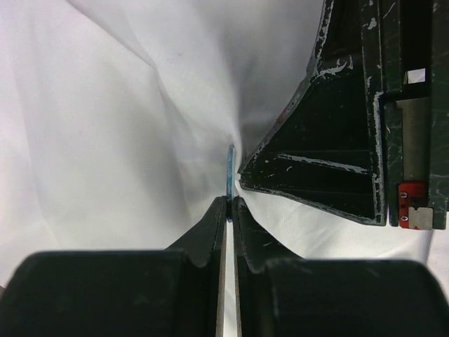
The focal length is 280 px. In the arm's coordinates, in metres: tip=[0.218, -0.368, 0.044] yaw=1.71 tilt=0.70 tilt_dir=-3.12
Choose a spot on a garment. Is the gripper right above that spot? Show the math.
Garment: at (128, 96)
Where the gripper would land: (226, 193)
Offset right in the image ≈ -0.050 m
Offset up in the image ≈ 0.057 m
Image right, in the arm's axes = (cos(yaw), sin(yaw)) = (cos(1.71), sin(1.71)) = (-0.139, 0.990)
Image up, in the arm's axes = (-sin(yaw), cos(yaw)) = (-0.990, -0.139)
Move = offset right × image right + offset up × image up = -0.050 × (-0.139, 0.990) + 0.057 × (-0.990, -0.139) = (-0.049, -0.057) m
Goal = tip + move = (0.218, -0.368) + (-0.049, -0.057) = (0.169, -0.425) m
Distance to move = √((-0.049)² + (-0.057)²) = 0.075 m
Lined up (within 0.02 m)? 0.075 ≥ 0.02, so no
